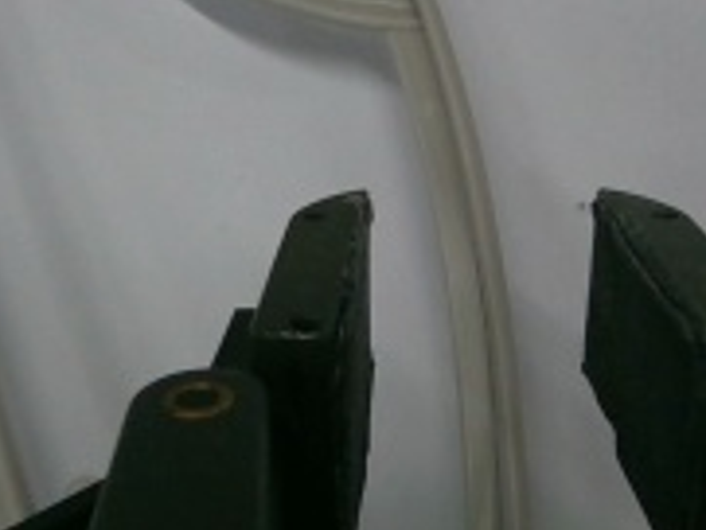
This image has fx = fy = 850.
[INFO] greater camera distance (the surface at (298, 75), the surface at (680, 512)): The surface at (298, 75).
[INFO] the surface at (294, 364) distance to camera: 3 inches.
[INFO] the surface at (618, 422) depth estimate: 4 inches.
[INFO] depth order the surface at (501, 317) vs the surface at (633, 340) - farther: The surface at (501, 317).
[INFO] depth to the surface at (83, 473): 5 inches.
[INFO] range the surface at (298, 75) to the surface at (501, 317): 2 inches.
